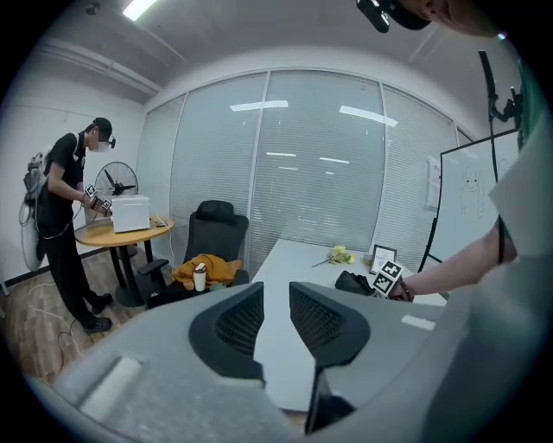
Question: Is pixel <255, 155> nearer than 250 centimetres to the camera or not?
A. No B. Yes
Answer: B.

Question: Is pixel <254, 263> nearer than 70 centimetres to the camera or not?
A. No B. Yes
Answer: A.

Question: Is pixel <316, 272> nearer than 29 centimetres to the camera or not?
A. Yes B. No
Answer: B.

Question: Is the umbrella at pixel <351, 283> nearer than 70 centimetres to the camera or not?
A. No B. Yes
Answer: B.

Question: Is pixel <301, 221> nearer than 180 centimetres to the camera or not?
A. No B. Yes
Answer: B.

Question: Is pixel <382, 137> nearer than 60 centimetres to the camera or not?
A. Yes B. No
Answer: B.

